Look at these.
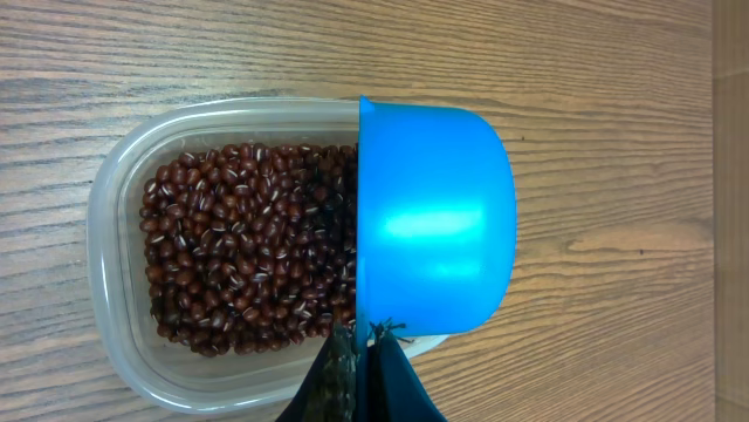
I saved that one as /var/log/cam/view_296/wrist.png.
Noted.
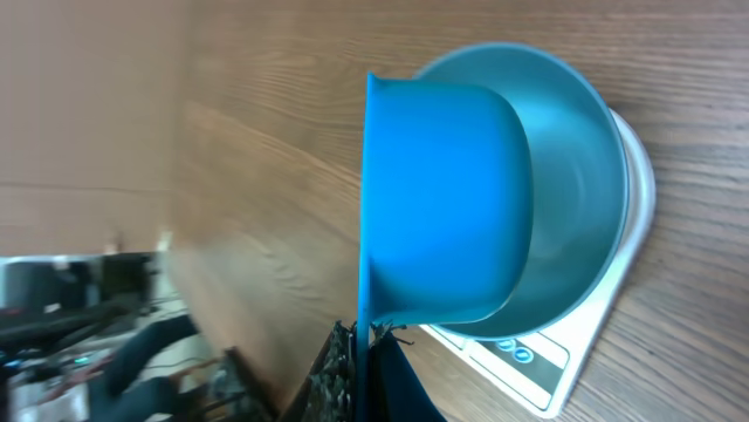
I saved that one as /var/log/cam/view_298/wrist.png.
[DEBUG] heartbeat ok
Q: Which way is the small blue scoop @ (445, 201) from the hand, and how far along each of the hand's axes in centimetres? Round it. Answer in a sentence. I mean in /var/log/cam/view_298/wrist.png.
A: The small blue scoop @ (445, 201) is 2 cm to the right, 4 cm up and 1 cm forward.
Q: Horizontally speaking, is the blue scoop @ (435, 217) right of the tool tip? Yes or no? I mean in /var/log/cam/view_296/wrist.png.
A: Yes
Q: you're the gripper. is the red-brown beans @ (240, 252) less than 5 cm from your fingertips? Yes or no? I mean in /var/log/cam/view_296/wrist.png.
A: No
